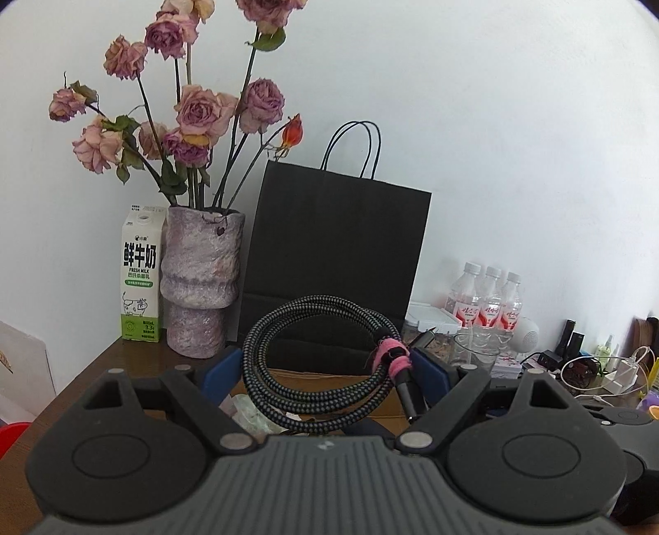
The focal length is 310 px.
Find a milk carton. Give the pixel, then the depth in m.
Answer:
(139, 280), 0.440 m

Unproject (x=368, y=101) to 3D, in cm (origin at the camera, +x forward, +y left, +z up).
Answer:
(50.3, -7.8, 32.2)

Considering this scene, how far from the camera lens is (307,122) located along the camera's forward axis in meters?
0.503

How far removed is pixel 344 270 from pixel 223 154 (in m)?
0.291

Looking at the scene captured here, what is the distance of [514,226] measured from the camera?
58.4 centimetres

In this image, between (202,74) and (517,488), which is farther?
(202,74)

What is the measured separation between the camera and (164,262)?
1.412 ft

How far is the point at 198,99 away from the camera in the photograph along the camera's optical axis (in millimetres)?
285

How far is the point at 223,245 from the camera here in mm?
433

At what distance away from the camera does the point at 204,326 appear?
1.514 feet

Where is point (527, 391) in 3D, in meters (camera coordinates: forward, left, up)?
(0.072, -0.059, -0.034)

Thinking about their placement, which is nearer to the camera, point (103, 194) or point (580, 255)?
point (103, 194)

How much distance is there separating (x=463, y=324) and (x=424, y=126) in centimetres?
38.8

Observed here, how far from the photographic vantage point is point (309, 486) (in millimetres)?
46

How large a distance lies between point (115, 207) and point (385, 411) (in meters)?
0.610

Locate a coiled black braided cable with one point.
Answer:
(288, 362)

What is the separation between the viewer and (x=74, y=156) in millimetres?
460

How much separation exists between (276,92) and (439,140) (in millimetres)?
346

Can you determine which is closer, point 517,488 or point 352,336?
point 517,488

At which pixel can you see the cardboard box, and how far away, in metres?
(329,377), 0.373 metres
